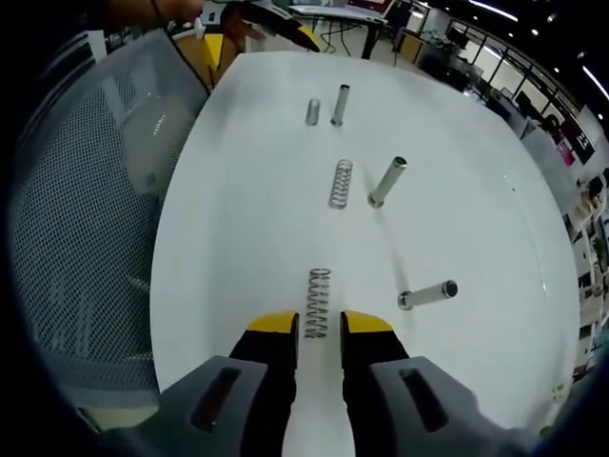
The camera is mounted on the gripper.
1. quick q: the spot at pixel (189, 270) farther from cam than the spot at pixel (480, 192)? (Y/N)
N
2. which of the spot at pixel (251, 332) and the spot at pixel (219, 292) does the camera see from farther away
The spot at pixel (219, 292)
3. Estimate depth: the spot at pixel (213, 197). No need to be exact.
17 centimetres
